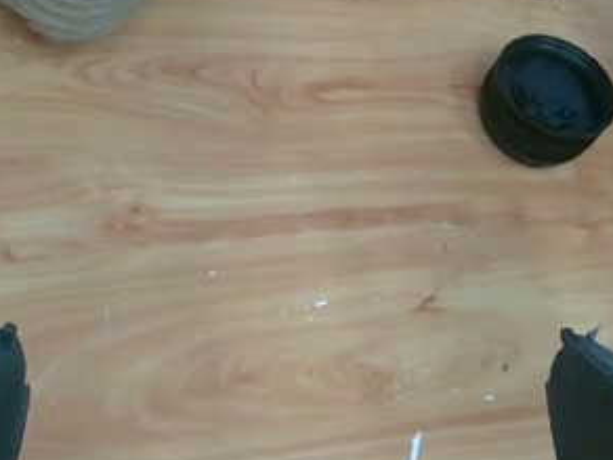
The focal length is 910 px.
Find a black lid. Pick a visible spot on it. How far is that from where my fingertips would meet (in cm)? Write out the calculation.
Where the fingertips would meet: at (286, 352), depth ~ 14.9 cm
Black lid: at (548, 99), depth ~ 65.3 cm
Ahead = object depth - fingertip depth = 65.3 - 14.9 = 50.4 cm
Right of the fingertips ~ 18.4 cm
Down from the fingertips ~ -12.3 cm
Distance = sqrt(ahead**2 + right**2 + down**2) = sqrt(50.4**2 + 18.4**2 + (-12.3)**2) = 55.0 cm
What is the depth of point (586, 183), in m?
0.686
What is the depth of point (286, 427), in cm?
51.8
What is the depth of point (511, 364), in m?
0.594
